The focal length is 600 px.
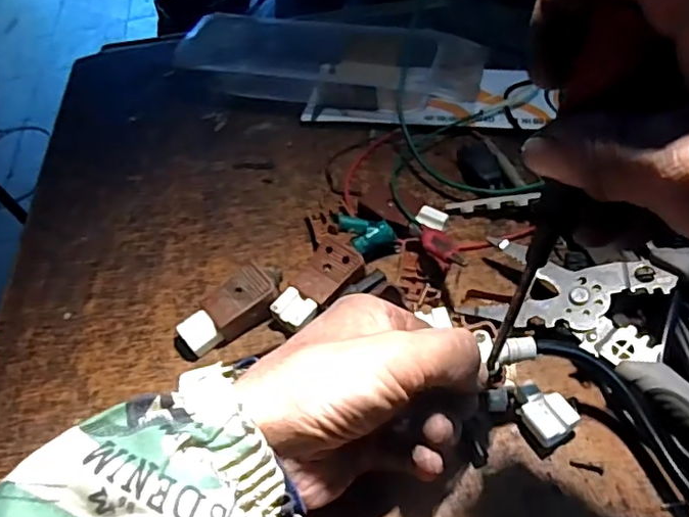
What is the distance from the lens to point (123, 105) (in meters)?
0.520

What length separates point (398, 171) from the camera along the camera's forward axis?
17.26 inches

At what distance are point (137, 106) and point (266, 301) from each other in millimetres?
263

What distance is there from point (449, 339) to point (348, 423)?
5.3 cm

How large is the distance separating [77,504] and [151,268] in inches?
8.52

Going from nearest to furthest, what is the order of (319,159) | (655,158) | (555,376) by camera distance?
(655,158) < (555,376) < (319,159)

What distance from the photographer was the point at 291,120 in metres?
0.493

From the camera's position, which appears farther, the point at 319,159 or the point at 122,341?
the point at 319,159

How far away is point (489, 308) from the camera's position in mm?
338

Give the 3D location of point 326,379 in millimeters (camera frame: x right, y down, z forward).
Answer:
(-7, 46, 228)

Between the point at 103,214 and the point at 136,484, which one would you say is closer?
the point at 136,484

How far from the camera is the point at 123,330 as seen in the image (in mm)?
369

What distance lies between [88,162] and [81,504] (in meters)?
0.332

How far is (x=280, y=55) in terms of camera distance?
0.528 meters

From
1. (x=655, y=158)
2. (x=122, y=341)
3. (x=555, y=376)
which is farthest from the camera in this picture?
(x=122, y=341)

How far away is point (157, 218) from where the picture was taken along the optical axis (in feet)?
1.420

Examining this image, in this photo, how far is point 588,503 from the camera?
0.900 ft

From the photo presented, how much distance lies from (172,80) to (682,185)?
495 millimetres

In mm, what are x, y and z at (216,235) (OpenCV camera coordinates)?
(-88, -16, 415)

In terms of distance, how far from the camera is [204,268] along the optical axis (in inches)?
15.57

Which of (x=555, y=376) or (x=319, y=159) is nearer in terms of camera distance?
(x=555, y=376)

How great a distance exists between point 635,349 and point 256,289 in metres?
0.209

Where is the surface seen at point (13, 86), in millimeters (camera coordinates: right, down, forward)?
(-1199, -626, 2248)
